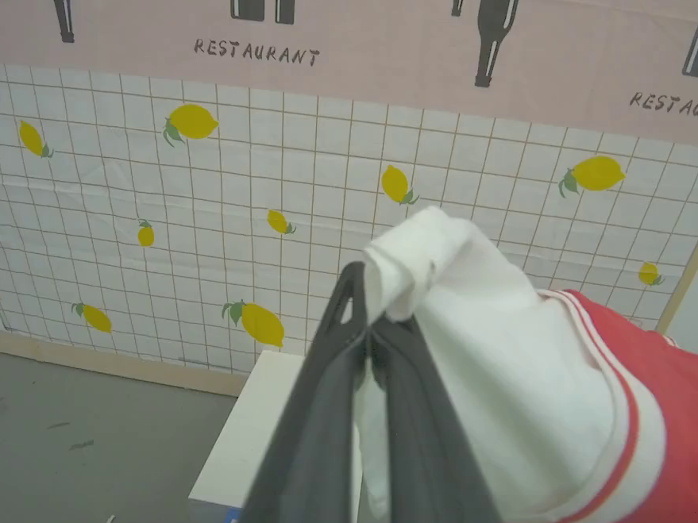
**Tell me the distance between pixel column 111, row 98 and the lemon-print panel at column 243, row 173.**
8.6 in

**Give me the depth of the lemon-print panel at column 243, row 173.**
23.0 in

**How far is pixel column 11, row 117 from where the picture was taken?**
23.0 in

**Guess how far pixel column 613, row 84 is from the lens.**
18.8 in

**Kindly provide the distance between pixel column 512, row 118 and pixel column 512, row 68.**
2.5 in

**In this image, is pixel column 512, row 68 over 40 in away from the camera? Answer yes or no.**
No

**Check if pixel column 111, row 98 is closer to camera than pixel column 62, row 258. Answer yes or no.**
Yes

